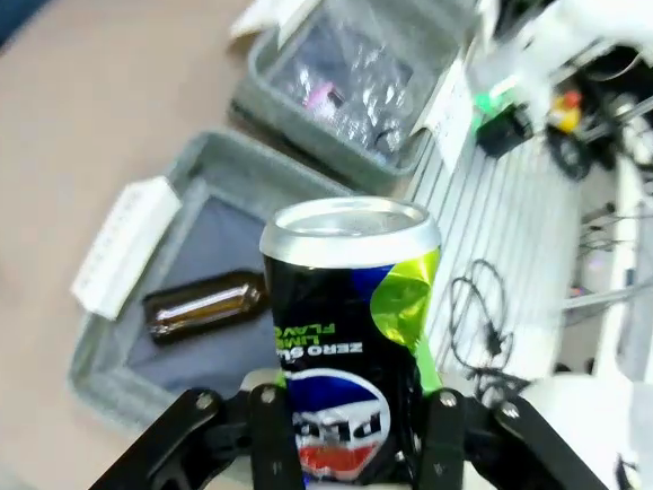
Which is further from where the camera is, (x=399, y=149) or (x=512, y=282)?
(x=512, y=282)

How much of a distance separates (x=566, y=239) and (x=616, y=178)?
9.29 inches

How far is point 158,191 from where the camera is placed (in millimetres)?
349

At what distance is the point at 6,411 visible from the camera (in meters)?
0.321

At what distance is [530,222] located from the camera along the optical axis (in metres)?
0.810

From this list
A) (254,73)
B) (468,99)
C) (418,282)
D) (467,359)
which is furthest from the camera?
(467,359)

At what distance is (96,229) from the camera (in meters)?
0.403

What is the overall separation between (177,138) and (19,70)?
0.853 feet

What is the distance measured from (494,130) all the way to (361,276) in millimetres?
801

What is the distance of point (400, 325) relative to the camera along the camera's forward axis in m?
0.106

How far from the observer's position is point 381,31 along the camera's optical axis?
0.576 meters

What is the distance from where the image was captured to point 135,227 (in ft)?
1.103

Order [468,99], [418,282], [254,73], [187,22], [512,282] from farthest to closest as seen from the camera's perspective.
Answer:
[512,282]
[468,99]
[187,22]
[254,73]
[418,282]

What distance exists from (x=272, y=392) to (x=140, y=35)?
538mm

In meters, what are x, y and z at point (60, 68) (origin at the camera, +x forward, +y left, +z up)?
(0.421, 0.347, 0.232)

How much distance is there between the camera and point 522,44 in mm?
712

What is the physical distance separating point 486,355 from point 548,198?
421mm

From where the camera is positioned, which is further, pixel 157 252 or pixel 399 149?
pixel 399 149

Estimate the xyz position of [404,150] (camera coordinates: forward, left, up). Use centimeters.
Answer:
(50.4, -9.9, 12.0)

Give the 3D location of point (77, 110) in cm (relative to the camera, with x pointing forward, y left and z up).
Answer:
(42.0, 30.6, 16.7)

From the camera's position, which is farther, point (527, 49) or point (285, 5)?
point (527, 49)

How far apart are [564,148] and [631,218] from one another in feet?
0.800

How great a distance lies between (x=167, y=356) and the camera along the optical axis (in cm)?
39.3
